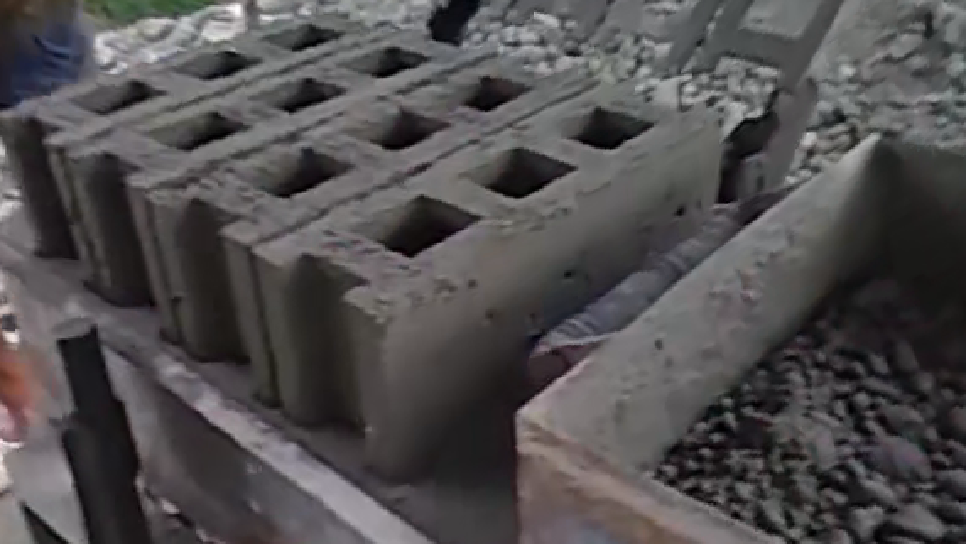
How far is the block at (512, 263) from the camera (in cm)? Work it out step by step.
Opposite edges: (282, 411), (633, 98)
Physical span ≈ 37.2 cm
Apparent span = √((633 - 282)² + (411 - 98)²) = 470 px
Focal length ≈ 1030 px
Depth = focal length · physical span / apparent span = 1030 · 37.2 / 470 = 81.5 cm
